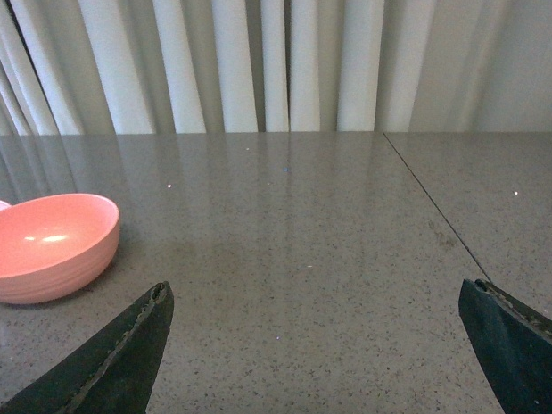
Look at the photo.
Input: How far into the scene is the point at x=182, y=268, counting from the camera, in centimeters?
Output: Somewhere near 35.8 centimeters.
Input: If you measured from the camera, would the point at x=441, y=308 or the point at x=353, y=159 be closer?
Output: The point at x=441, y=308, it seems.
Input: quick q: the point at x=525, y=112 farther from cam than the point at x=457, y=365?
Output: Yes.
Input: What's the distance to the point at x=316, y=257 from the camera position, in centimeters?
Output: The camera is 36.8 centimeters from the point at x=316, y=257.
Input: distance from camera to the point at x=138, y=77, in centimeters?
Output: Somewhere near 68.6 centimeters.
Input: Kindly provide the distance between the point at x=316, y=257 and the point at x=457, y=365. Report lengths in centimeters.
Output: Approximately 15.8 centimeters.
